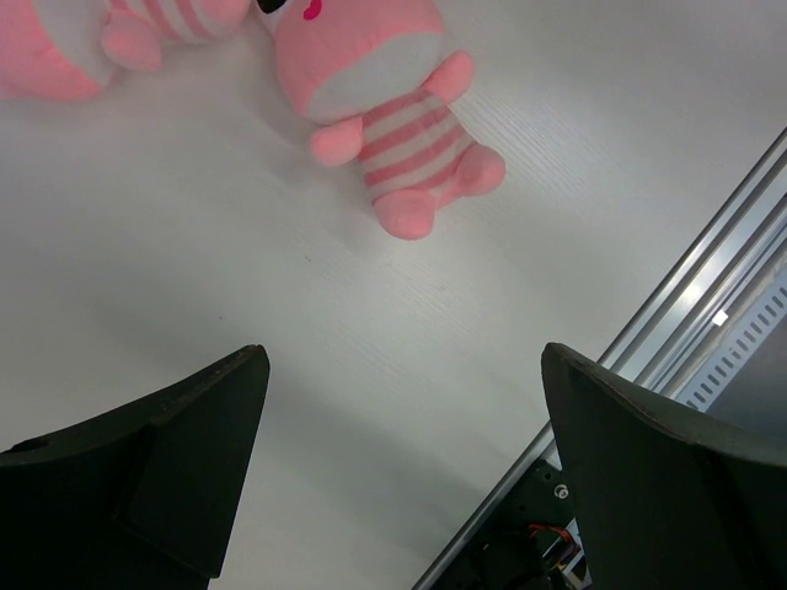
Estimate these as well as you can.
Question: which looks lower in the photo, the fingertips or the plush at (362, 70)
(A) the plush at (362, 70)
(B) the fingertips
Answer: B

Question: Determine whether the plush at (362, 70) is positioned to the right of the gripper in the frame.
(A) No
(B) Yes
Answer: A

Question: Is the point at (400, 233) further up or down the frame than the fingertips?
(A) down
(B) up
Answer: B

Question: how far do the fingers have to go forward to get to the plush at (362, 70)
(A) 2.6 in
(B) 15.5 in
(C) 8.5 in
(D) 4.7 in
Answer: C

